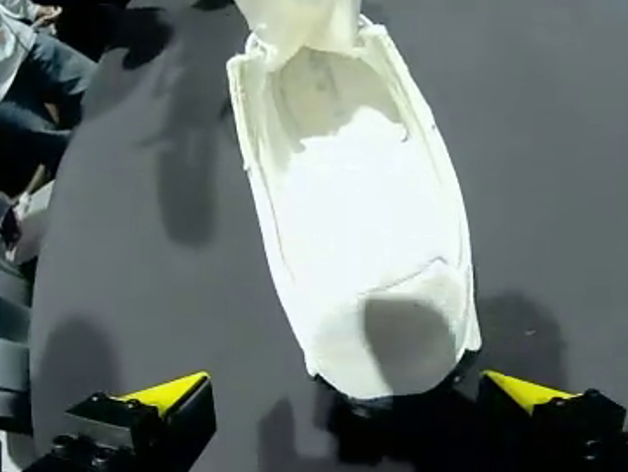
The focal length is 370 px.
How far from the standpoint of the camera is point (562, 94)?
0.217 m

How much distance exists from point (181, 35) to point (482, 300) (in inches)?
18.07

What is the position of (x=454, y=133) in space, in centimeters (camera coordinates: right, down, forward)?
(9.4, -7.0, 22.9)

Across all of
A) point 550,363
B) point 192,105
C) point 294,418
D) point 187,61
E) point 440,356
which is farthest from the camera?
point 187,61

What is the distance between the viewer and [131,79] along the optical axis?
1.316 feet

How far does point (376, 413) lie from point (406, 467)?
34mm

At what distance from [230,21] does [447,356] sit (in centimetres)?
43.2

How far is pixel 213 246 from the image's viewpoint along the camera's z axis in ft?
0.819

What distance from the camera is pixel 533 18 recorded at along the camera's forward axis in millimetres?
258

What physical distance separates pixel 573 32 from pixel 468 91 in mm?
148

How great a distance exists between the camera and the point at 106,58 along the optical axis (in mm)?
471

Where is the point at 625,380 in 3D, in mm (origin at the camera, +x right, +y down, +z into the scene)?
(169, 78, 136)

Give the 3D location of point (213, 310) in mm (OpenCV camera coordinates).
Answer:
(-66, 48, 229)

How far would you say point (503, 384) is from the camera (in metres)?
0.087

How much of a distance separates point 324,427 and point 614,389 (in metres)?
0.164

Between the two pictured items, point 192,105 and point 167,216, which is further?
point 192,105

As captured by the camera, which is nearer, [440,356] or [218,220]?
[440,356]

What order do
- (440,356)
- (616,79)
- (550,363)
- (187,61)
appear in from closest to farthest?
(440,356)
(550,363)
(616,79)
(187,61)

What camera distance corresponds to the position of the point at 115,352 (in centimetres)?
24.1

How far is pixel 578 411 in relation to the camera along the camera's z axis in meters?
0.060

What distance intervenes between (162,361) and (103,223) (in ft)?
0.495

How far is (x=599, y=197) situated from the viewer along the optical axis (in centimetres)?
18.0

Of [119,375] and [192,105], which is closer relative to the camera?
[119,375]
